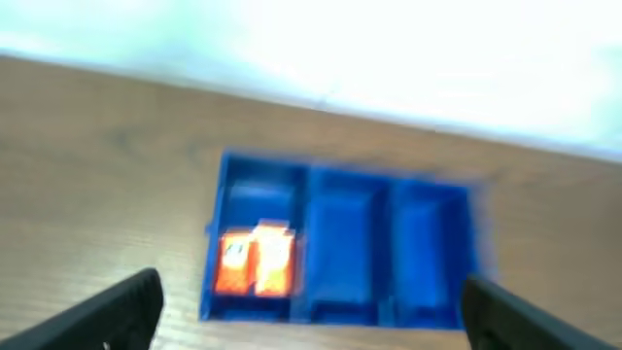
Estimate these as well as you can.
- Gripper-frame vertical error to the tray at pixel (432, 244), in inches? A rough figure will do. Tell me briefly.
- It's 8 in down in the gripper's frame.
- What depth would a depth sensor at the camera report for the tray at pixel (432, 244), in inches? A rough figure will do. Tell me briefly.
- I'd estimate 17 in.
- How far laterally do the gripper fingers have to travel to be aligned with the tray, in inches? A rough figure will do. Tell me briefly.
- Approximately 6 in right.
